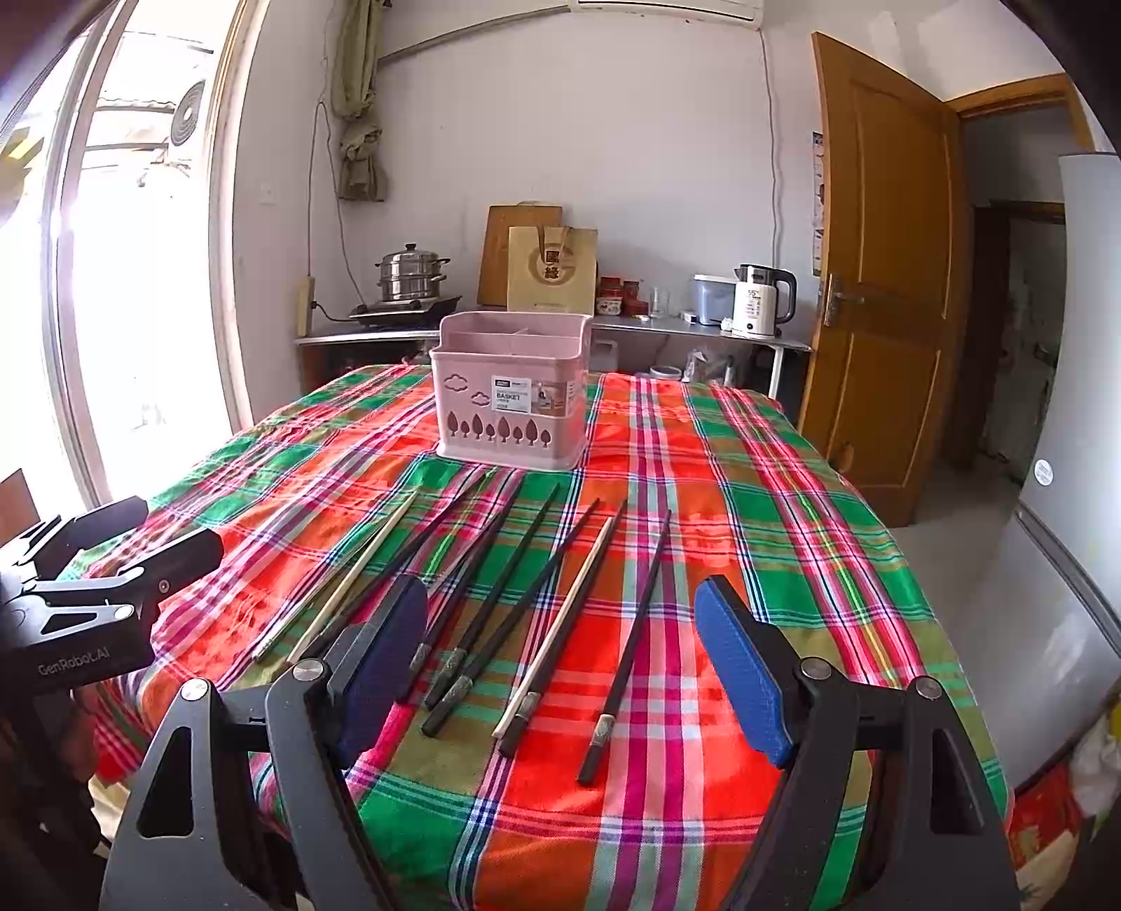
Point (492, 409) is 5.2 cm above the tabletop.
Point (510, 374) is 8.9 cm above the tabletop.
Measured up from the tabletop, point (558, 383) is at 8.4 cm.
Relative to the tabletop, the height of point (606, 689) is 0.0 cm.
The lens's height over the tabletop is 18.8 cm.
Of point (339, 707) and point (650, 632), point (650, 632) is lower.
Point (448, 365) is 9.3 cm above the tabletop.
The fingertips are 9.7 cm off the tabletop.
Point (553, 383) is 8.4 cm above the tabletop.
